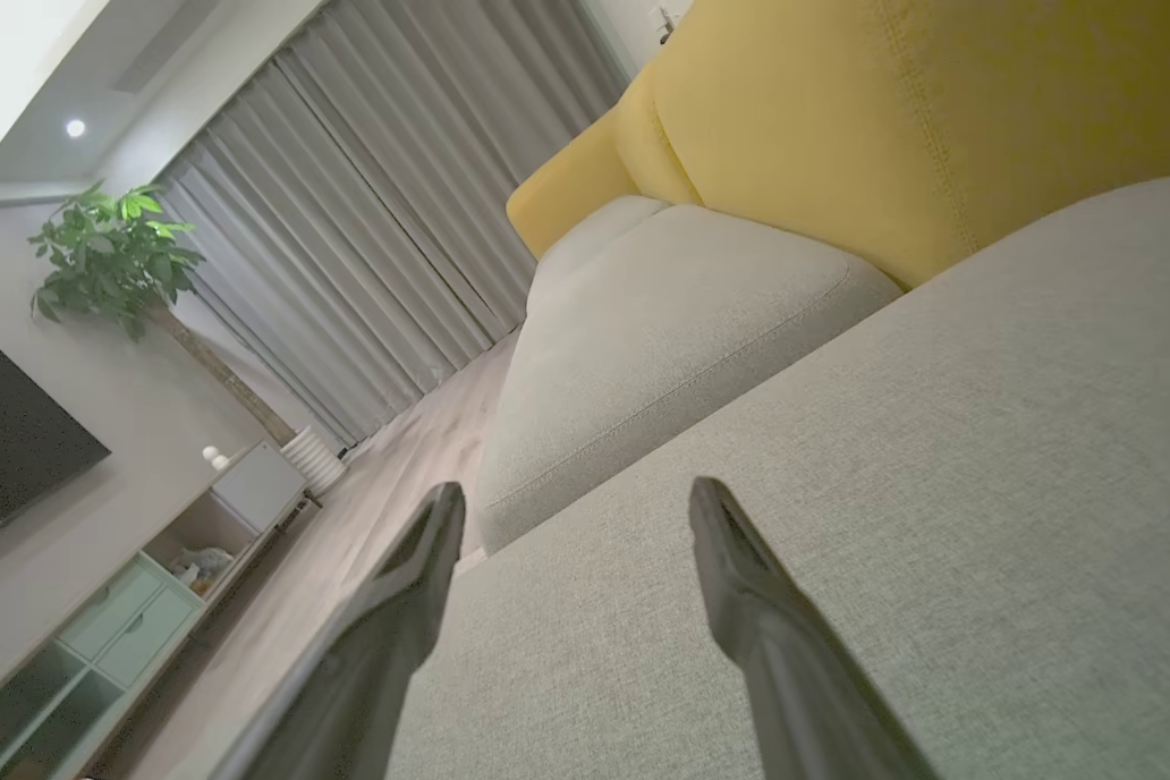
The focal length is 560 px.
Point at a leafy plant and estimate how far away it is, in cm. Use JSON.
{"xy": [109, 256], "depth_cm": 267.6}
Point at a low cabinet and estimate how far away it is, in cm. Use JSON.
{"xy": [126, 613], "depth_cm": 193.3}
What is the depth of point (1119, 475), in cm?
19.5
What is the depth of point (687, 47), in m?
0.890
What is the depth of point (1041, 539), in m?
0.196
